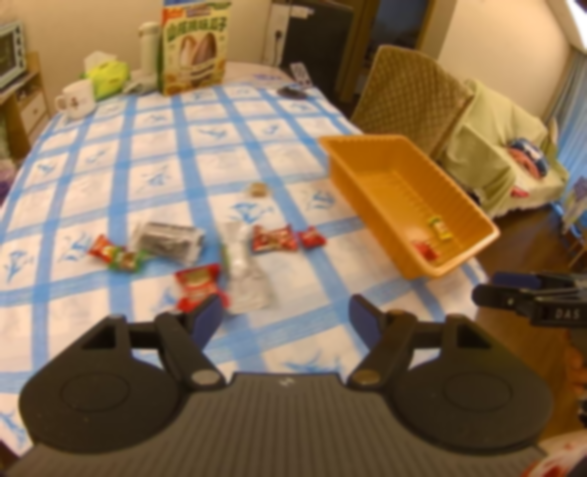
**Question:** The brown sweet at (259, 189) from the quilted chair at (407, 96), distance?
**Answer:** 800 mm

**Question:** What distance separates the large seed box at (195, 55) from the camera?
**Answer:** 566 mm

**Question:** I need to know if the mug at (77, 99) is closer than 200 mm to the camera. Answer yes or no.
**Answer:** No

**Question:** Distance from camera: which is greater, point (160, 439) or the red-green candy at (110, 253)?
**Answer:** The red-green candy at (110, 253)

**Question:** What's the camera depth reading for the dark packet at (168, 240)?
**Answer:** 295 mm

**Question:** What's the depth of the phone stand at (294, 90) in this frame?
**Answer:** 726 mm

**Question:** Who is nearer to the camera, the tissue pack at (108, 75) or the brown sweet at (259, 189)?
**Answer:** The brown sweet

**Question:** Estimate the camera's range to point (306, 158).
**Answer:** 488 mm

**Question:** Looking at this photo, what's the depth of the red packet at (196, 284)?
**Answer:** 248 mm

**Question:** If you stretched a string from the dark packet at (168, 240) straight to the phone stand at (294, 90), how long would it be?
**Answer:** 625 mm

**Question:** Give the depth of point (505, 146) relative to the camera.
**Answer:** 2074 mm

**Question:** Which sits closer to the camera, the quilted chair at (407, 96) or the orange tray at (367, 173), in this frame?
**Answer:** The orange tray

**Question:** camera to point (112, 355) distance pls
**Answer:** 60 mm

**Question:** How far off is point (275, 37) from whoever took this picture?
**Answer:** 973 mm

